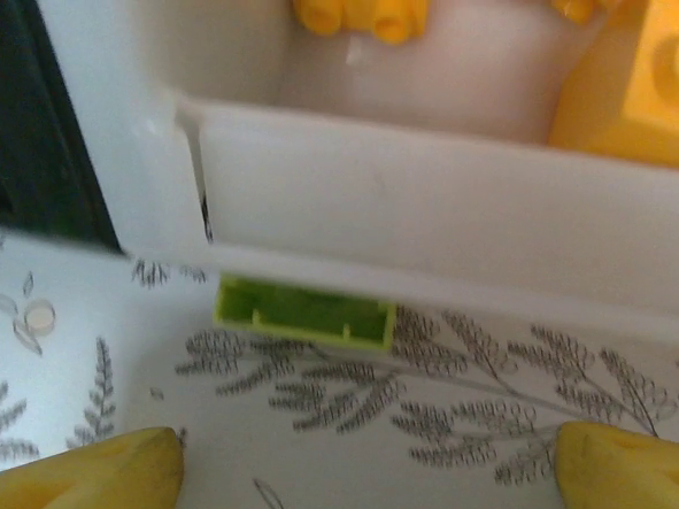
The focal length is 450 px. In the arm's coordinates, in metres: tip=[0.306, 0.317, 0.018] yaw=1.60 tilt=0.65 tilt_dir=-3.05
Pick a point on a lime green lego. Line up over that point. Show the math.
Lime green lego: pixel (282, 310)
Going straight down, the gripper lands at: (369, 444)
Gap right in the picture ≈ -0.014 m
Gap up in the picture ≈ 0.026 m
Picture right, in the arm's axes = (cos(yaw), sin(yaw)) = (cos(1.60), sin(1.60)) = (-0.029, 1.000)
Picture up, in the arm's axes = (-sin(yaw), cos(yaw)) = (-1.000, -0.029)
Move = gap right × picture right + gap up × picture up = -0.014 × (-0.029, 1.000) + 0.026 × (-1.000, -0.029) = (-0.026, -0.015) m
Goal = tip + move = (0.306, 0.317) + (-0.026, -0.015) = (0.280, 0.302) m
Distance to move = √((-0.026)² + (-0.015)²) = 0.030 m
Lined up to begin with (within 0.02 m)? 0.030 ≥ 0.02, so no
